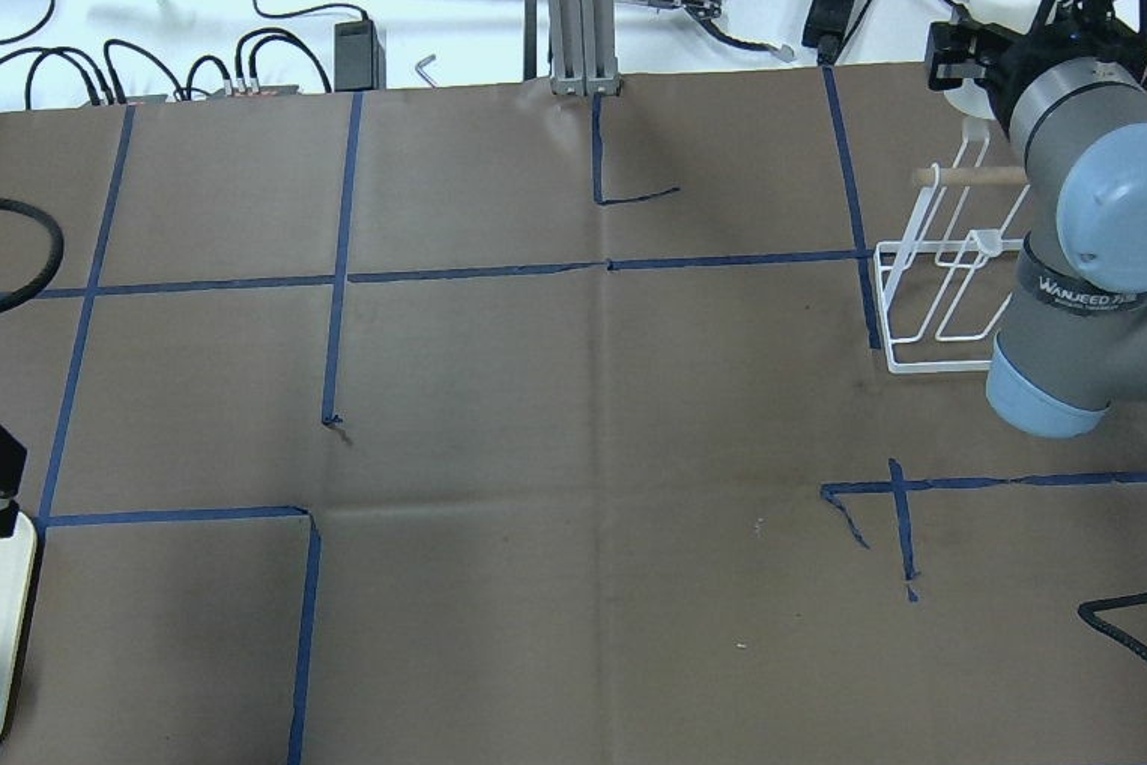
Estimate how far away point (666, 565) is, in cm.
85.9
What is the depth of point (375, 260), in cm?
99.8
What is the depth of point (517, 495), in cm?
89.4
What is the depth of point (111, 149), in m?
1.084
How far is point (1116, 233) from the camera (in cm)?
54.2
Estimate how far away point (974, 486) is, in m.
0.868
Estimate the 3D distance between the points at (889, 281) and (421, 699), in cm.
53.9
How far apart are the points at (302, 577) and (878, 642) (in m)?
0.468
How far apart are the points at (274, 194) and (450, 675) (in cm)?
53.4
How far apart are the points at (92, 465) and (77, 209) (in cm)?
29.8
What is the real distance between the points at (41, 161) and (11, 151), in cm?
3.7
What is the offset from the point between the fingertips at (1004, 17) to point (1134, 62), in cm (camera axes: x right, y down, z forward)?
1.5, 10.0, -15.3
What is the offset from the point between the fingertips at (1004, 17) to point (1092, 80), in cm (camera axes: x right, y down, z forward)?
-2.5, 12.3, -18.5
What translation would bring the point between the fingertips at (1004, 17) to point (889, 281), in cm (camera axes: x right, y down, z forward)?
-4.3, 16.5, 14.5
